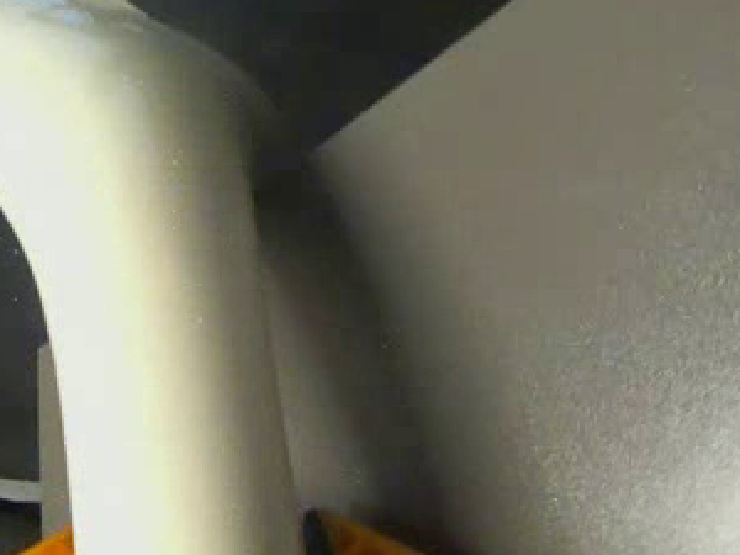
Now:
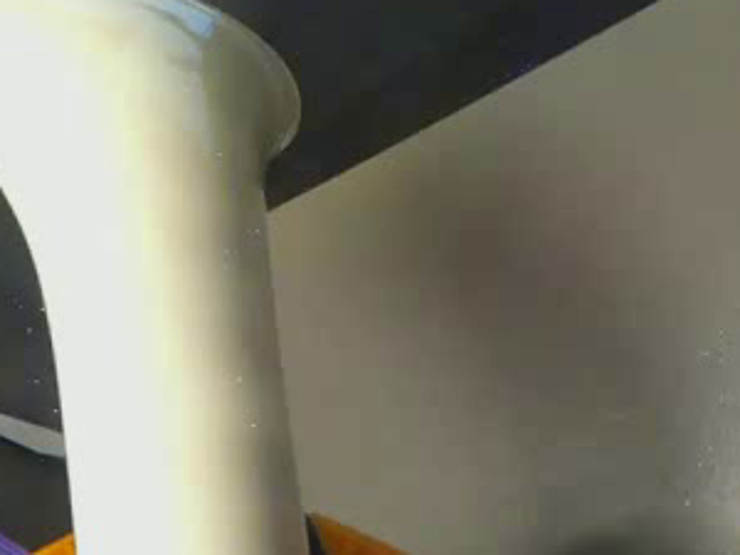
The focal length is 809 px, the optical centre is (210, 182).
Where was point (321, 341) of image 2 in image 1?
hidden
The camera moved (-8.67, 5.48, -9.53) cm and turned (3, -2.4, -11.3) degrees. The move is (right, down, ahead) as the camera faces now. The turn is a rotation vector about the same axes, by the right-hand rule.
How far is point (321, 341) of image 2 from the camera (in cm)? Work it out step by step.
Same point in image 1: hidden, so can't triangulate
Estimated depth ≈ 31.0 cm
